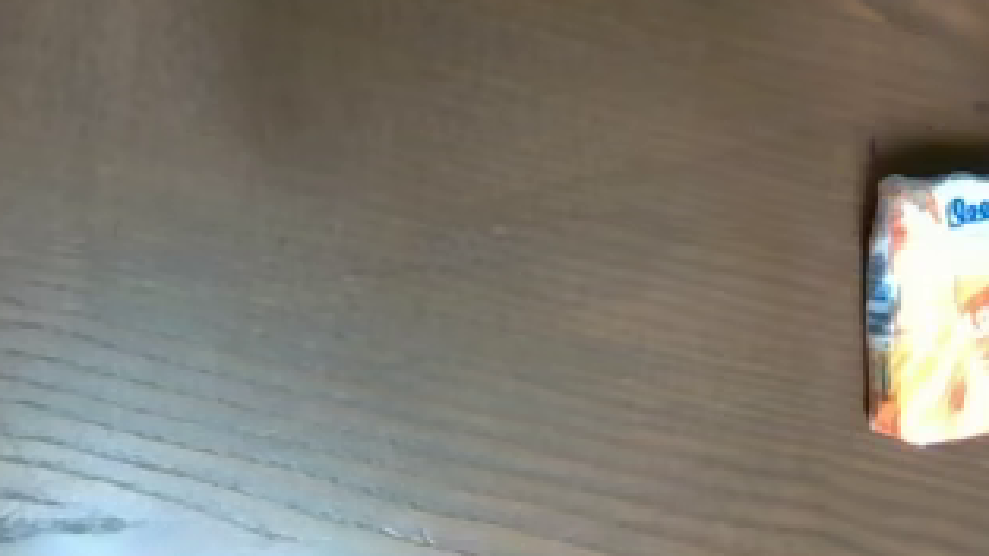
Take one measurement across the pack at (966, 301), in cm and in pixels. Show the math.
Physical size ≈ 7.6 cm
Edge pixels: (964, 176), (969, 438)
Size in pixels = sqrt((969 - 964)^2 + (438 - 176)^2) = 262 px
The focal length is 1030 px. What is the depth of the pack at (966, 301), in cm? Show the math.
Depth = focal length * physical size / size in pixels = 1030 * 7.6 / 262 = 29.9 cm
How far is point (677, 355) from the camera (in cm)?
30.5
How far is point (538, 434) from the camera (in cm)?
30.0
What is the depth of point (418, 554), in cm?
29.7
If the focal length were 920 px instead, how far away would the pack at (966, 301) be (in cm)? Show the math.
Depth = focal length * physical size / size in pixels = 920 * 7.6 / 262 = 26.7 cm
